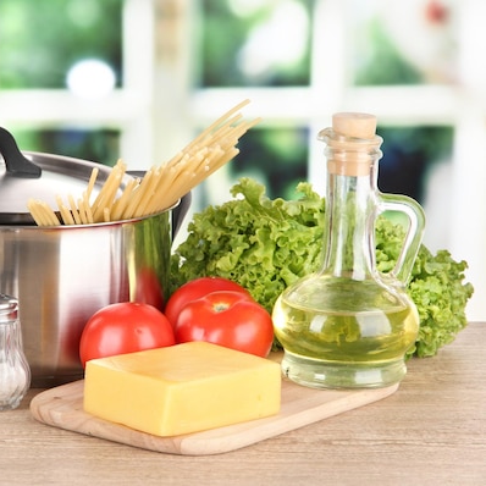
(1) From the image, estimate how long the glass oil bottle located at x=348, y=280 really is.
Solution: 0.20 metres
(2) depth of the block of cheese located at x=181, y=388
Solution: 1.22 metres
(3) What is the distance between the camera and the glass oil bottle located at x=348, y=280?
Solution: 1.33 metres
